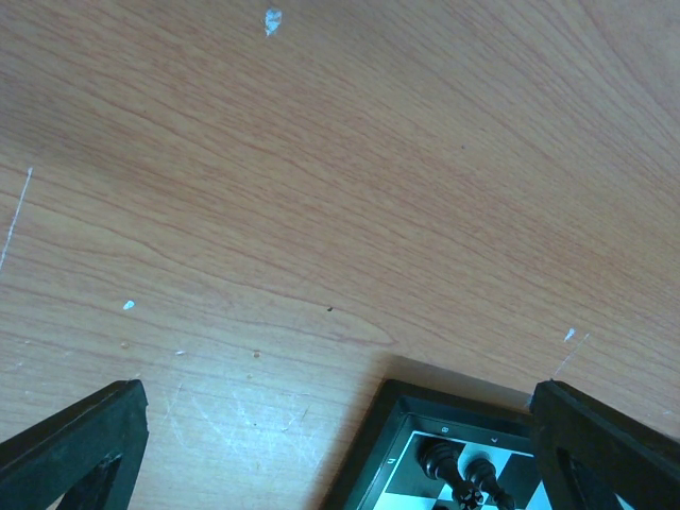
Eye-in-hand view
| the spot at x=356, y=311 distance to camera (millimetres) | 174 |
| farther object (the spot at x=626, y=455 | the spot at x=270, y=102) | spot at x=270, y=102 |
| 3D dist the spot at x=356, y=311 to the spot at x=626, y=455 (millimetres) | 117 |
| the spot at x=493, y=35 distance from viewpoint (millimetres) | 160 |
